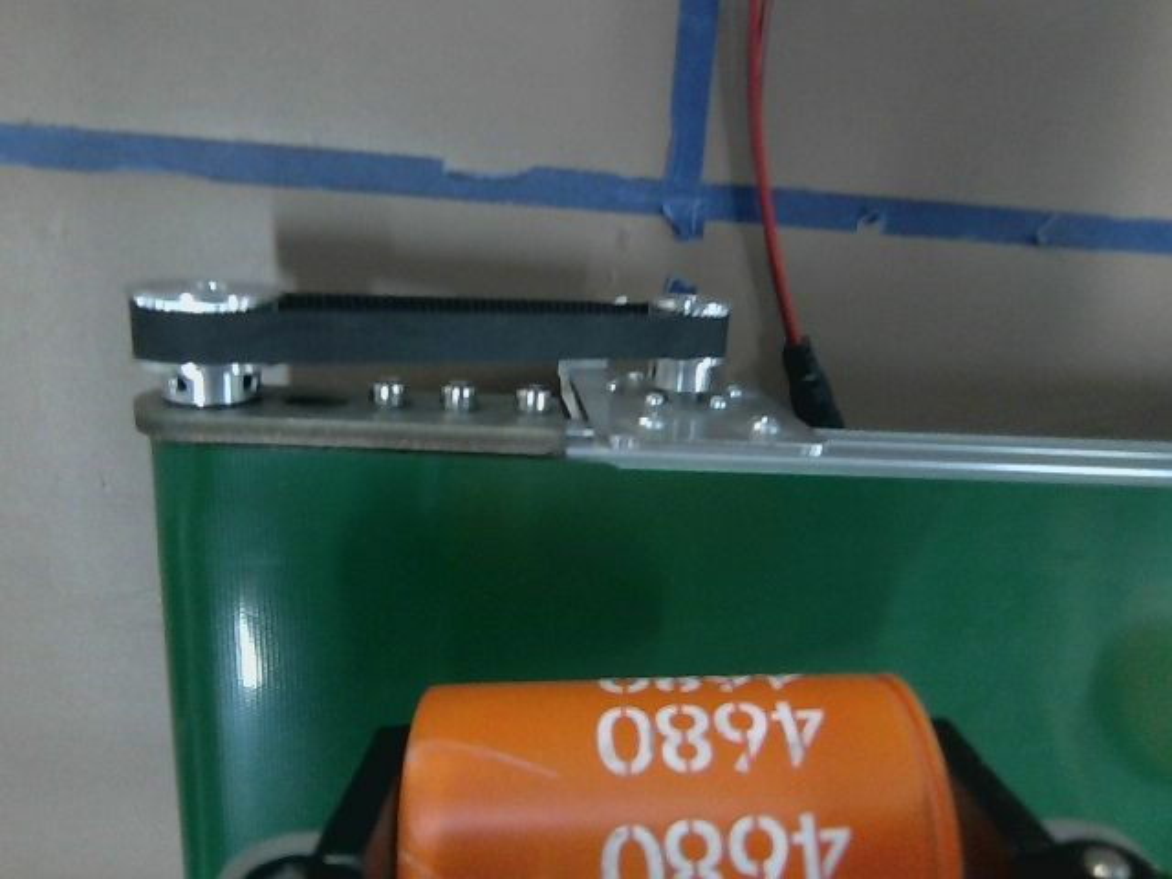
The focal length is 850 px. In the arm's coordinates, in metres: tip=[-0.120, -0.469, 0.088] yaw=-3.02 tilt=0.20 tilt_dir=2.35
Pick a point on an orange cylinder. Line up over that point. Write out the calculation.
Orange cylinder: pixel (762, 777)
Where the gripper would land: (634, 677)
Offset right in the picture ~ 0.007 m
Offset up in the picture ~ 0.022 m (measured in the arm's xy plane; from this camera angle, the point appears below the landing spot)
Picture right, in the arm's axes = (cos(yaw), sin(yaw)) = (cos(-3.02), sin(-3.02)) = (-0.993, -0.121)
Picture up, in the arm's axes = (-sin(yaw), cos(yaw)) = (0.121, -0.993)
Move = offset right * picture right + offset up * picture up = 0.007 * (-0.993, -0.121) + 0.022 * (0.121, -0.993) = (-0.004, -0.023) m
New position = tip + move = (-0.120, -0.469) + (-0.004, -0.023) = (-0.124, -0.492) m
Distance to move = sqrt((-0.004)**2 + (-0.023)**2) = 0.023 m
Lined up to begin with (within 0.02 m)? 0.023 >= 0.02, so no
